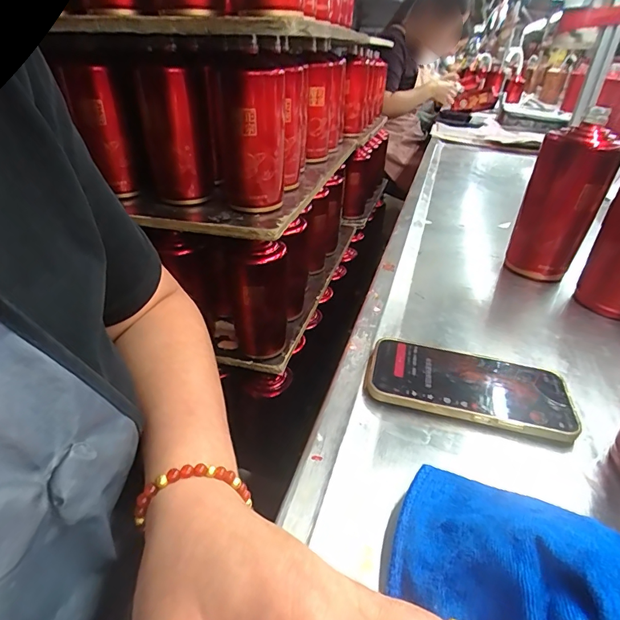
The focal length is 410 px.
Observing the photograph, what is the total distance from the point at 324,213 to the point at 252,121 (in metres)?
0.309

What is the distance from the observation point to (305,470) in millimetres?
277

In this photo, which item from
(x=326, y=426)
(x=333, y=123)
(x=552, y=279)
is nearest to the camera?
(x=326, y=426)

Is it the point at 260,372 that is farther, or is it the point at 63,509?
the point at 260,372

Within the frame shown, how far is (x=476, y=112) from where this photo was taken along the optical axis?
4.428ft

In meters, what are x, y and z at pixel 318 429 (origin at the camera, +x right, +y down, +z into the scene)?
(0.006, 0.087, 0.301)

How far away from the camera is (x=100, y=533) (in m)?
0.179

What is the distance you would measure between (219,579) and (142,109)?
52.3cm

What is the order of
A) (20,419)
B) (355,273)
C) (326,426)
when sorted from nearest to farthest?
(20,419) < (326,426) < (355,273)

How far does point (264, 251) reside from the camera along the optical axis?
537 mm

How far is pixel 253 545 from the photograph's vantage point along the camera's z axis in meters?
0.155

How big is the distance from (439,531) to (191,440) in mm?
141

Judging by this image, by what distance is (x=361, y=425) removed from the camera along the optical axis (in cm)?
31.0

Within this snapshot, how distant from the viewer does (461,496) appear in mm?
246

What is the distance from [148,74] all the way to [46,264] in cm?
38.9

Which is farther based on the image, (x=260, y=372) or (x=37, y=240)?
(x=260, y=372)

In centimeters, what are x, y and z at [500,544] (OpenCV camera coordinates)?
(8.8, 10.8, 19.2)

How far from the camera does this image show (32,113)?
0.187m

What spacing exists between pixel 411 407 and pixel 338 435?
6.6 cm

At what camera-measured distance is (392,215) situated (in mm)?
1703

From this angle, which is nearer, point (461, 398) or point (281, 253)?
point (461, 398)

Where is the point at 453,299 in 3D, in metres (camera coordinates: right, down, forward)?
(0.166, -0.012, 0.479)

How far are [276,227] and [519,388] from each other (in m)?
0.312
